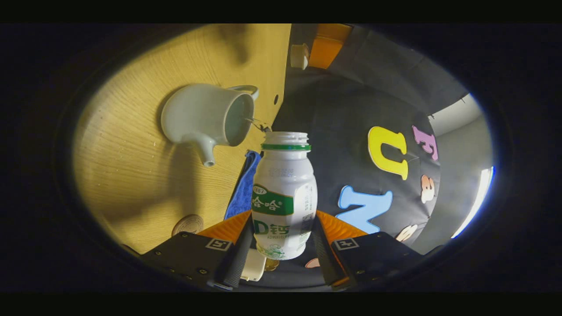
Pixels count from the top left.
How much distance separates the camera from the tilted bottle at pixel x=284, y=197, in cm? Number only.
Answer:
9.7
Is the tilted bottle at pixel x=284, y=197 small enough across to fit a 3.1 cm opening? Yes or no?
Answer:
No
